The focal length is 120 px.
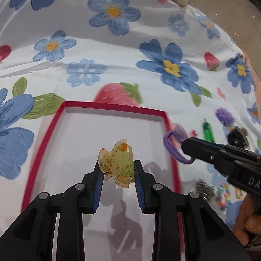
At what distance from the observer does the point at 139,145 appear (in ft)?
0.718

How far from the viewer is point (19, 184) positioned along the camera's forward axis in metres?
0.120

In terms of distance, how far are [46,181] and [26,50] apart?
0.422 meters

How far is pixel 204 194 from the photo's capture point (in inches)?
7.19

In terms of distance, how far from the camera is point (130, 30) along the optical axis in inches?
12.73

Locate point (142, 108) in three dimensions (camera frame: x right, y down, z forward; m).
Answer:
(0.025, -0.043, 0.241)

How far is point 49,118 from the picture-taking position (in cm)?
20.7

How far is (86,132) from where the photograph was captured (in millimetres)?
214

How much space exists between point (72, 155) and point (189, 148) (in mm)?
169

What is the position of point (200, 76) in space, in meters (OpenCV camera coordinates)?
(0.326, -0.242, 0.463)

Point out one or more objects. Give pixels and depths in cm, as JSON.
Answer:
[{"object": "red-rimmed tray", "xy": [53, 128], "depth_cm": 19.1}, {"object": "floral bedsheet", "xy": [103, 50], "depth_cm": 33.4}]

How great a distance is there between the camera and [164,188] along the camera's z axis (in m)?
0.077

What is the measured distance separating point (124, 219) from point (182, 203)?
111 mm

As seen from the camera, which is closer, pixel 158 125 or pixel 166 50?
pixel 158 125

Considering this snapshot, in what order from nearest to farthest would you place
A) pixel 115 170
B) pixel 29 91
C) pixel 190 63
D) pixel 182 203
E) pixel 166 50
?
pixel 182 203
pixel 115 170
pixel 29 91
pixel 166 50
pixel 190 63

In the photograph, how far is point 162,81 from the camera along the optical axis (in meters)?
0.346

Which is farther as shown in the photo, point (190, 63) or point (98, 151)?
point (190, 63)

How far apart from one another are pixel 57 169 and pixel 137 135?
151 mm
